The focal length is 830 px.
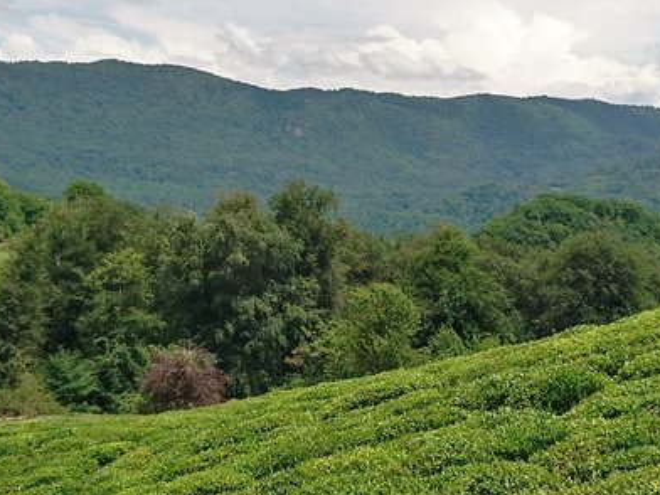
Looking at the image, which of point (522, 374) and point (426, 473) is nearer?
point (426, 473)

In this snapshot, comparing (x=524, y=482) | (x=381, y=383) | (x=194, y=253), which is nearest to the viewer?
(x=524, y=482)

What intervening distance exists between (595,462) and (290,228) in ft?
192

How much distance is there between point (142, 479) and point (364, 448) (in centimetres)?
616

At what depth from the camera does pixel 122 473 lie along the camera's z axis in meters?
21.3

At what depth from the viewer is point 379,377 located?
27124 millimetres

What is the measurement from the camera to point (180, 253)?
69.5 meters

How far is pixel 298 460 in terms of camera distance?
18406 mm

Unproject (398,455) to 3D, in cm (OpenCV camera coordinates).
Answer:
(124, 411, 1653)

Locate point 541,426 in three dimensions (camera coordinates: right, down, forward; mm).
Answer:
(3979, 3502, 16697)

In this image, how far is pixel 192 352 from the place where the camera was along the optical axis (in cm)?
5730

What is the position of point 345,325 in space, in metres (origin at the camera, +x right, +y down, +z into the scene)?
(0.82, 5.68, 59.68)

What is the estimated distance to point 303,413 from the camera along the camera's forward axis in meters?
23.3

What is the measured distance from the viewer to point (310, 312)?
68458 mm

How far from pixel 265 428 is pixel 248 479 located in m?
4.93

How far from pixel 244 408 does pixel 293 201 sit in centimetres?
4581

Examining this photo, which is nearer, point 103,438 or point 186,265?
point 103,438

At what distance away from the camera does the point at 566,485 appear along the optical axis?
13.6 m

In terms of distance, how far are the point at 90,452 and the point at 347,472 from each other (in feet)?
38.4

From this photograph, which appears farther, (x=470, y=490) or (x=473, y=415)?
(x=473, y=415)

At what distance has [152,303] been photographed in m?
74.1

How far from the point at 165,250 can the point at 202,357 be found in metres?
19.8

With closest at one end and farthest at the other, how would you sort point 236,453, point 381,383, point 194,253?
point 236,453
point 381,383
point 194,253
